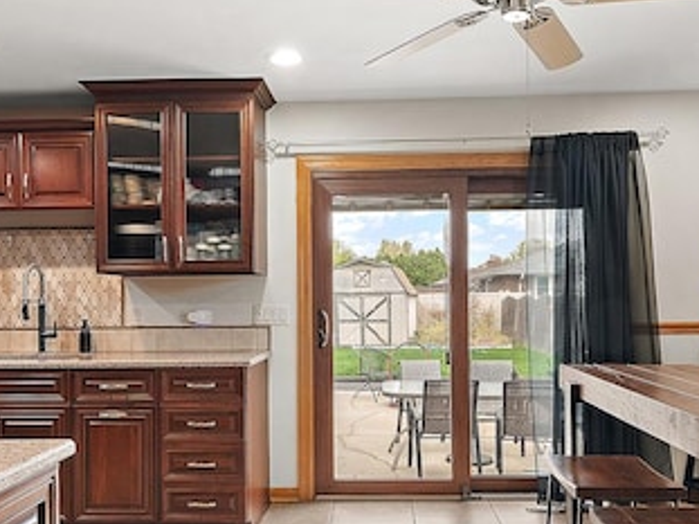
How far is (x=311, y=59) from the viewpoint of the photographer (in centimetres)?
373

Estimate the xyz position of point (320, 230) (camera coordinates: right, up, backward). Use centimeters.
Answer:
(-18, 19, -449)

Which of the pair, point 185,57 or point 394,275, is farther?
point 394,275

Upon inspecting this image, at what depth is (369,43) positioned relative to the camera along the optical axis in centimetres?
352

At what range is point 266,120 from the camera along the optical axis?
4493 mm

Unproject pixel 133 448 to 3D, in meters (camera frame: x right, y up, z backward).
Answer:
(-1.11, -0.97, -3.71)

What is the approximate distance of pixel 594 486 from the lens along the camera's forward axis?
7.67ft

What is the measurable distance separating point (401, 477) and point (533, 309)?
1325mm

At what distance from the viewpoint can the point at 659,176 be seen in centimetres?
436

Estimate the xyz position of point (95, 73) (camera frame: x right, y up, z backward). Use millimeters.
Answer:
(-1354, 1004, -3927)

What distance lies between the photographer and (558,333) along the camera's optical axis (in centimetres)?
425

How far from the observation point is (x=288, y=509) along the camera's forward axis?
13.9 ft

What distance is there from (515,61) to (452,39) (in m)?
0.51

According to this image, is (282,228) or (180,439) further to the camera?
(282,228)

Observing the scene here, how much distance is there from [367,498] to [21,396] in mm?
2061

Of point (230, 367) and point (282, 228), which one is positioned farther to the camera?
point (282, 228)

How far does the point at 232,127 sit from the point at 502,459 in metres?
2.58

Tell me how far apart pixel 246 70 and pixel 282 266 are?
119cm

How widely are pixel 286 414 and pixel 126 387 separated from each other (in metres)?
1.06

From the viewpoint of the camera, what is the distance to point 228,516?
3.69m

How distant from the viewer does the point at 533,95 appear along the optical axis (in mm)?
4406
